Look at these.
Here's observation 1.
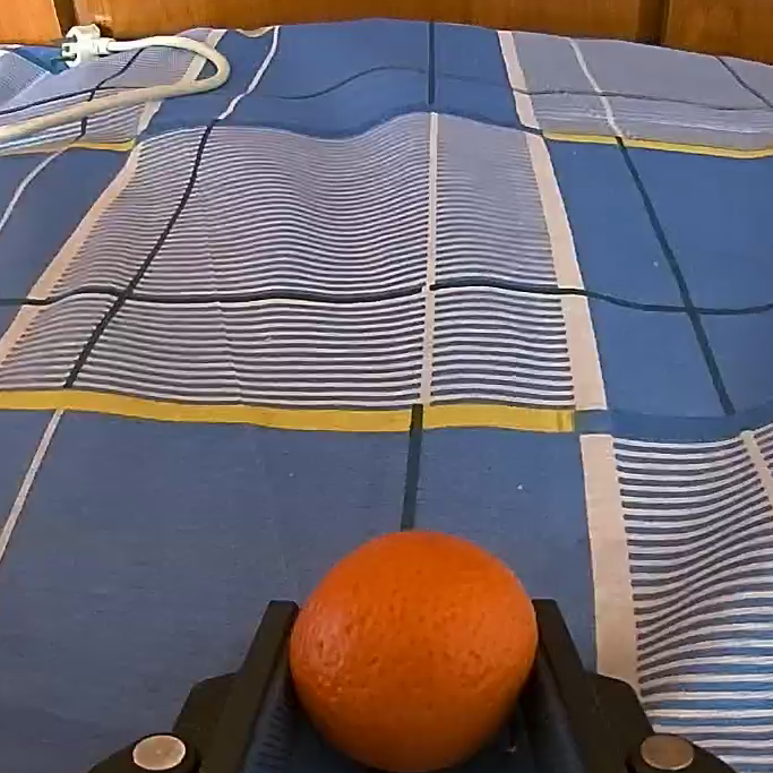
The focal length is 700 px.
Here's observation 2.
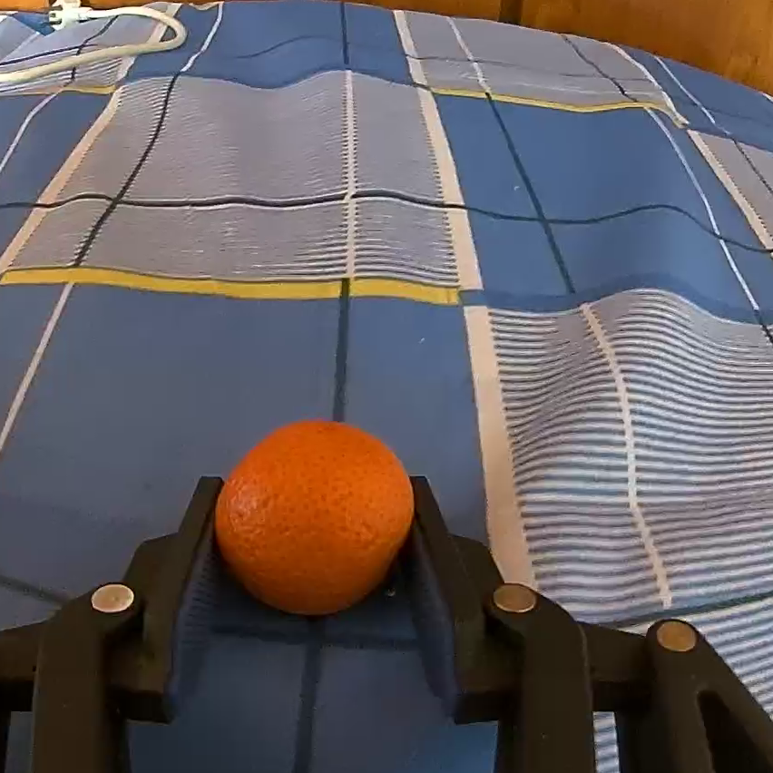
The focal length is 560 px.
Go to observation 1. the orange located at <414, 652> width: 1.4 inches.
